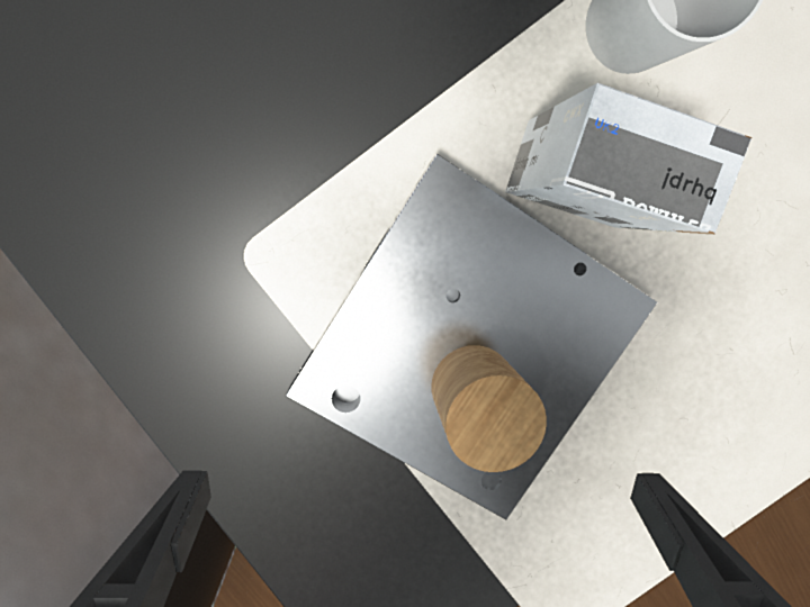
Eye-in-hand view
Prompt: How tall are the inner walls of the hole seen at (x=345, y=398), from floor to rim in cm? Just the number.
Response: 1.8

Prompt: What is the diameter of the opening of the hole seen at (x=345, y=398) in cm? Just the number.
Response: 1.7

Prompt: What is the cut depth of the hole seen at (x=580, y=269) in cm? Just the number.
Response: 1.2

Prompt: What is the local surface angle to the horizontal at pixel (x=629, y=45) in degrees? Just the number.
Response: 88

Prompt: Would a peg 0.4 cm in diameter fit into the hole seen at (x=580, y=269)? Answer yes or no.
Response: Yes.

